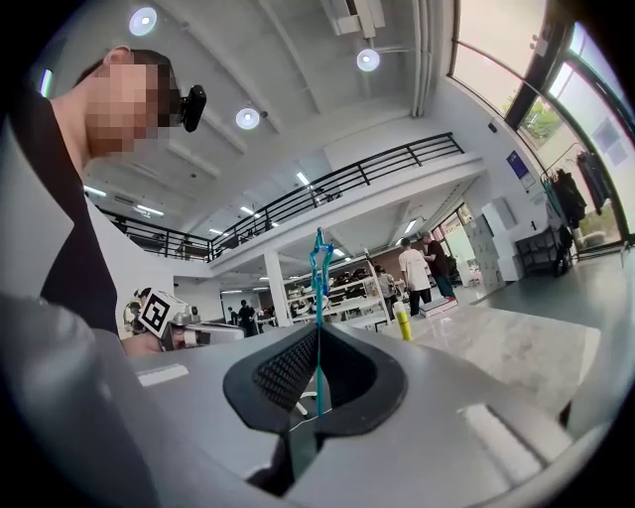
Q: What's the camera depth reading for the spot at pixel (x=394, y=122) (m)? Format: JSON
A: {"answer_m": 3.09}
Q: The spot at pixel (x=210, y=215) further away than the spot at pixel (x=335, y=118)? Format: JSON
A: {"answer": true}
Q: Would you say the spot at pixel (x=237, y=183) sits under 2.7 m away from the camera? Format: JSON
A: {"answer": false}
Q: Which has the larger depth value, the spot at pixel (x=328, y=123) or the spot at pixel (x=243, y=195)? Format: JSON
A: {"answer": "spot at pixel (x=243, y=195)"}
